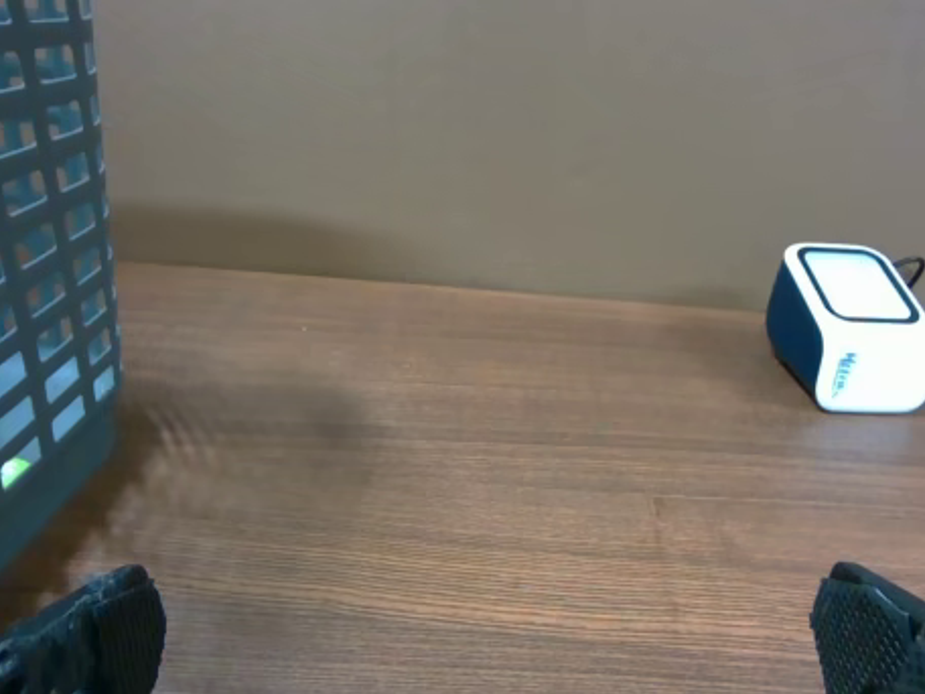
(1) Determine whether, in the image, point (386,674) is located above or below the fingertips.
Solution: below
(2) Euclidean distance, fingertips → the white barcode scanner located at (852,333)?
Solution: 43.8 cm
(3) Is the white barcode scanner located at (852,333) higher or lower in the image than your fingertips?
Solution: higher
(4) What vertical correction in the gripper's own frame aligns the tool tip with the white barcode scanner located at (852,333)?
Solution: down 10.6 cm
